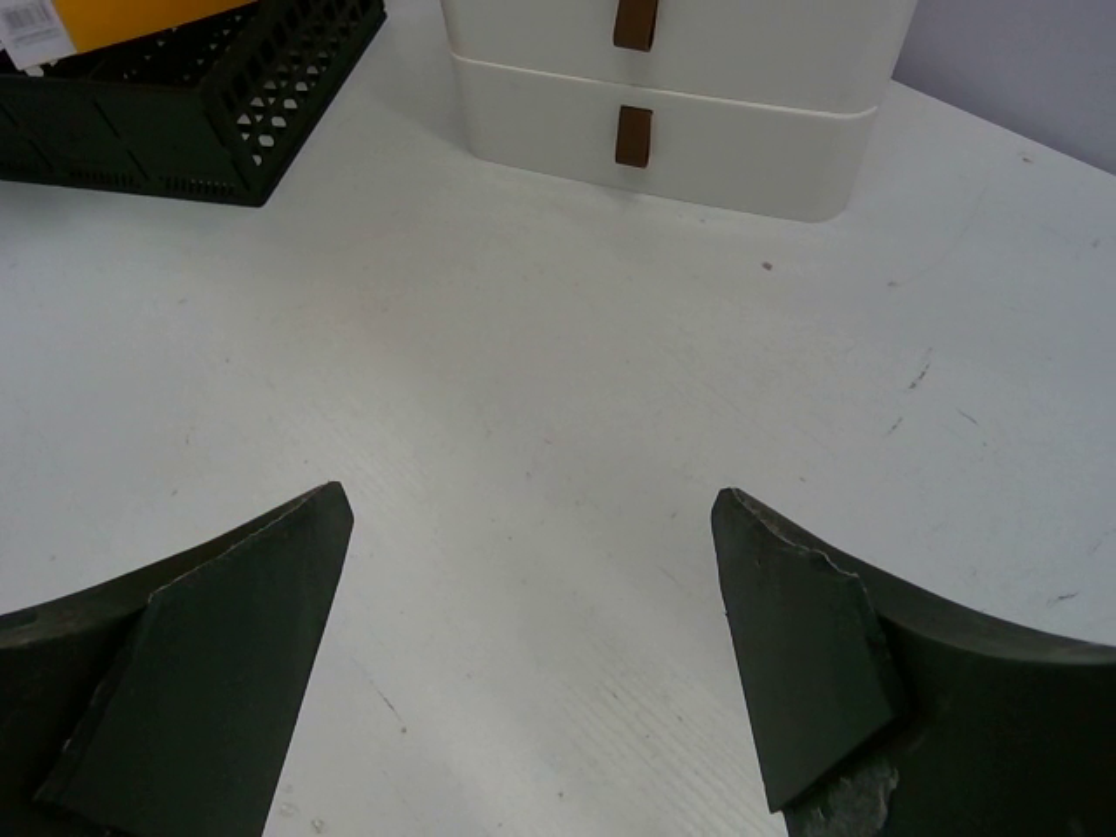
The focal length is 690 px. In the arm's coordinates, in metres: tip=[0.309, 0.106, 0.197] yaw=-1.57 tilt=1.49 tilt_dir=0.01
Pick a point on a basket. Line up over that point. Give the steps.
Basket: at (199, 112)
Spot straight below the gripper: (565, 697)
Offset right in the image ≈ -0.227 m
Offset up in the image ≈ 0.331 m
Image right, in the arm's axes = (cos(yaw), sin(yaw)) = (cos(-1.57), sin(-1.57)) = (0.001, -1.000)
Image up, in the arm's axes = (-sin(yaw), cos(yaw)) = (1.000, 0.001)
Move = offset right * image right + offset up * image up = -0.227 * (0.001, -1.000) + 0.331 * (1.000, 0.001) = (0.331, 0.227) m
New position = tip + move = (0.309, 0.106) + (0.331, 0.227) = (0.640, 0.333) m
Length of the move = sqrt(0.331^2 + 0.227^2) = 0.401 m
Lined up before moving (within 0.02 m)? 0.401 >= 0.02, so no
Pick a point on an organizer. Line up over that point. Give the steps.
Organizer: at (719, 103)
Spot straight below the gripper: (565, 697)
Offset right in the image ≈ 0.092 m
Offset up in the image ≈ 0.306 m
Image right, in the arm's axes = (cos(yaw), sin(yaw)) = (cos(-1.57), sin(-1.57)) = (0.001, -1.000)
Image up, in the arm's axes = (-sin(yaw), cos(yaw)) = (1.000, 0.001)
Move = offset right * image right + offset up * image up = 0.092 * (0.001, -1.000) + 0.306 * (1.000, 0.001) = (0.306, -0.092) m
New position = tip + move = (0.309, 0.106) + (0.306, -0.092) = (0.615, 0.014) m
Length of the move = sqrt(0.306^2 + (-0.092)^2) = 0.320 m
Lined up before moving (within 0.02 m)? 0.320 >= 0.02, so no
